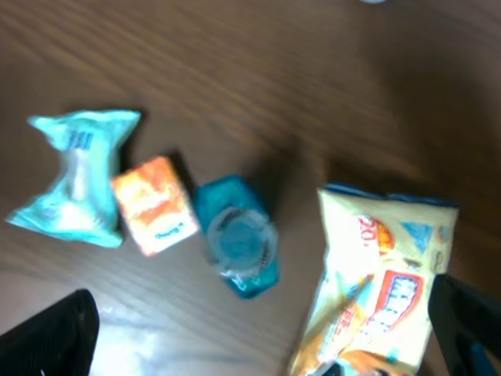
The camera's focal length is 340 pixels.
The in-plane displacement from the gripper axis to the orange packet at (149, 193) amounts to 9.0 cm left and 5.4 cm down.
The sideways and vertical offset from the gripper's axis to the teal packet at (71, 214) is 15.0 cm left and 6.3 cm down.
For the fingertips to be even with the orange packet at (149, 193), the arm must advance 19.1 cm.
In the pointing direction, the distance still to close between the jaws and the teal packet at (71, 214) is 17.0 cm.
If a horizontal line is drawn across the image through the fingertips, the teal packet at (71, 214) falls above it.
